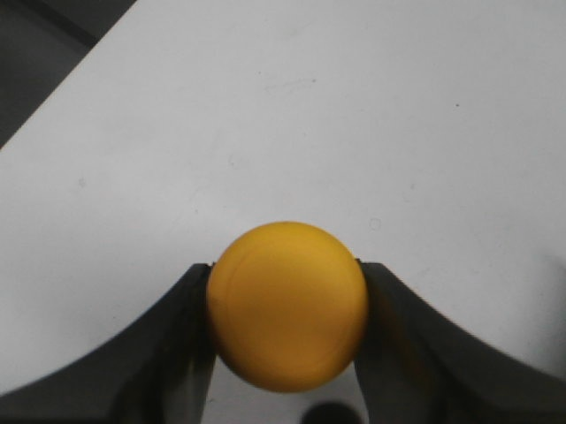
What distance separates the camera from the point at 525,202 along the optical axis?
0.213m

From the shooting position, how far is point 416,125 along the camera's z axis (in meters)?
0.217

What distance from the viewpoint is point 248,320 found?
0.099 metres

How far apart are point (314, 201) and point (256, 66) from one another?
0.074 metres

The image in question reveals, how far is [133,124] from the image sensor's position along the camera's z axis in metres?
0.199

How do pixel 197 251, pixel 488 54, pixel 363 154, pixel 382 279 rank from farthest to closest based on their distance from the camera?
1. pixel 488 54
2. pixel 363 154
3. pixel 197 251
4. pixel 382 279

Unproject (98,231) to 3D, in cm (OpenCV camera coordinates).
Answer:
(-7.8, 1.7, 18.4)

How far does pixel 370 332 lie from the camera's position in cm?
10.6

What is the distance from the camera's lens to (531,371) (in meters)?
0.070

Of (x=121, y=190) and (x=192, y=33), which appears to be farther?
(x=192, y=33)

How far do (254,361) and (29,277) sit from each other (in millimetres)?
124

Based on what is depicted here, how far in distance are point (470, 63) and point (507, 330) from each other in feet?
0.444

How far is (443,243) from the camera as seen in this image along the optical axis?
0.202 m

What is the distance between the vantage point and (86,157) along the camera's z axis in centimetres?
19.2

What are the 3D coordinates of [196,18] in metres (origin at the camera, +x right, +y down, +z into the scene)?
(-0.043, -0.087, 0.218)

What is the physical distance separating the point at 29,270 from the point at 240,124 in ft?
0.355

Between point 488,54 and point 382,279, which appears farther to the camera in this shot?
point 488,54

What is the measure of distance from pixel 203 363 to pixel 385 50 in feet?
0.600

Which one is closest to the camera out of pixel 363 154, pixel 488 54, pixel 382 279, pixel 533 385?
pixel 533 385

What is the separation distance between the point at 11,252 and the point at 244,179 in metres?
0.099

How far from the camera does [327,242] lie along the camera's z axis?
0.108 m

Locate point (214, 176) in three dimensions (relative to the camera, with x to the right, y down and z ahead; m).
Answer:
(-0.032, -0.007, 0.197)
